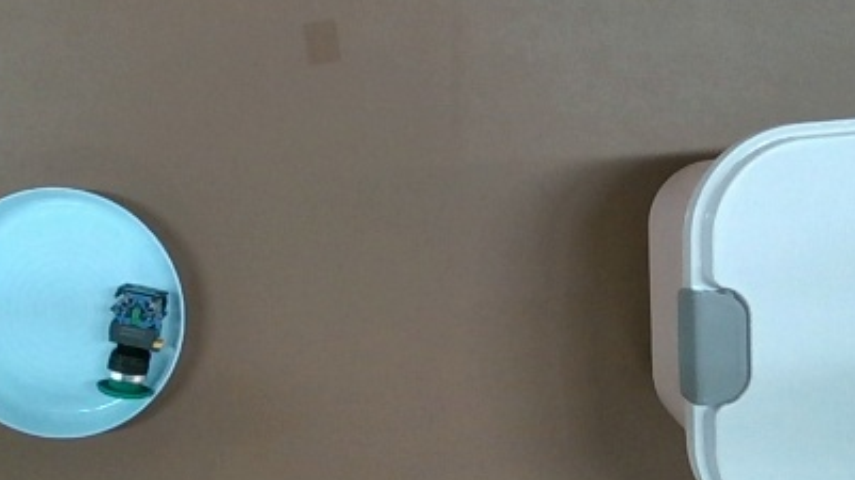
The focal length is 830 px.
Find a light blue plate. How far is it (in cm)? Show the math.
Pixel: (35, 267)
Edges: (58, 188), (58, 436)
Span in the image = 436 - 188 = 248 px
Real span ≈ 18.2 cm
Distance = focal length * real span / span in the image = 830 * 18.2 / 248 = 60.9 cm
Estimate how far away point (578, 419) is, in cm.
61.7
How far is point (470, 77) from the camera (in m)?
0.595
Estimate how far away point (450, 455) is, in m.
0.621
